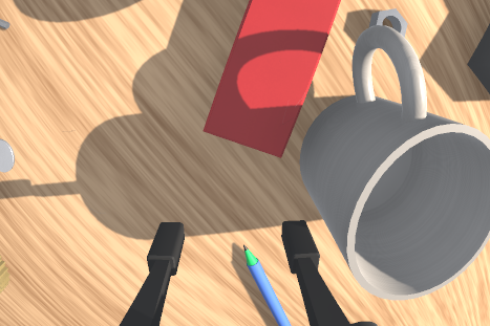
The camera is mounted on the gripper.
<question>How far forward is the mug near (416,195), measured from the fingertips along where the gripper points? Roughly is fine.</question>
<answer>5 cm</answer>
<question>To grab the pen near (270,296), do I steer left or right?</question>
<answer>Right</answer>
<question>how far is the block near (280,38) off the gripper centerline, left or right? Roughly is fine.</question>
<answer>Right 2 cm</answer>
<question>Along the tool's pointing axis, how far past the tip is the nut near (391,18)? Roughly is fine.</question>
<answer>7 cm</answer>
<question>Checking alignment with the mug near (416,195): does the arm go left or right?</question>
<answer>Right</answer>
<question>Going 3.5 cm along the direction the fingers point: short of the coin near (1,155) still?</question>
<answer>Yep</answer>
